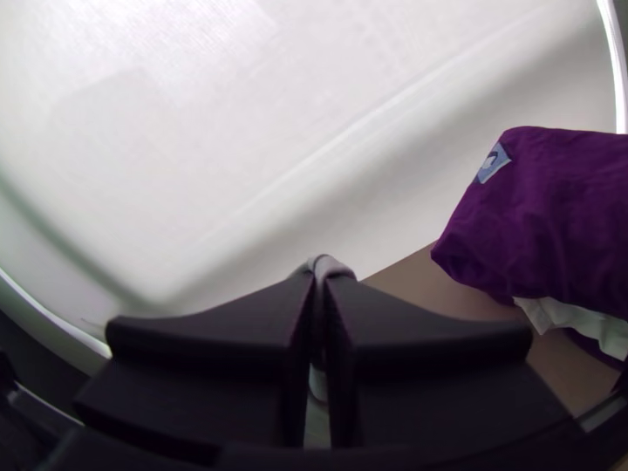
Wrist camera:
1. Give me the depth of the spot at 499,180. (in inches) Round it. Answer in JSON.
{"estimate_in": 11}
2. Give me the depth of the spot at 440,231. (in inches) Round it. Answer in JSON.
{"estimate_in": 20}
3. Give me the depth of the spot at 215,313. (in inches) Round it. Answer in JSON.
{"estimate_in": 2}
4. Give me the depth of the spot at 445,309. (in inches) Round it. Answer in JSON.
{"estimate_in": 16}
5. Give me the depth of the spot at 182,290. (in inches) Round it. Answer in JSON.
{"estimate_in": 27}
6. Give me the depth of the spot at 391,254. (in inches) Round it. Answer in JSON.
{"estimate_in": 22}
